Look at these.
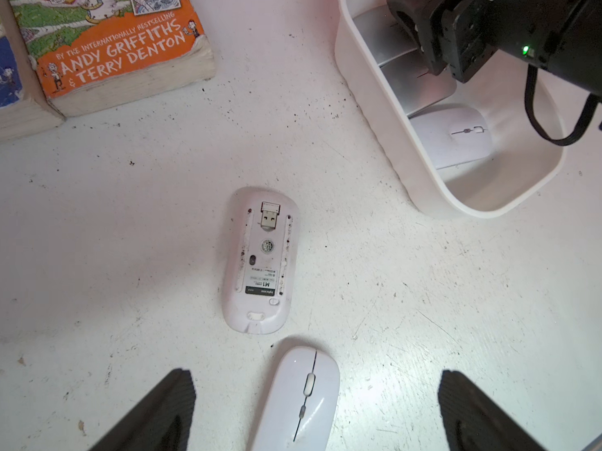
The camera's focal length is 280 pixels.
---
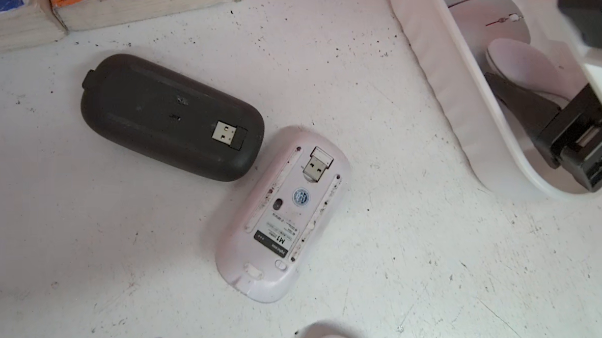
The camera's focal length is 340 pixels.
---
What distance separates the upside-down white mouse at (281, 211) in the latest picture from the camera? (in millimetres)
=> Looks like 222 mm.
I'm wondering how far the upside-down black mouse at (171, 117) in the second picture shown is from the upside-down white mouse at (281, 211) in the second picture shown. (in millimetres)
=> About 90 mm.
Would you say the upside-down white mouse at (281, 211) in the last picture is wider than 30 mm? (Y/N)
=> Y
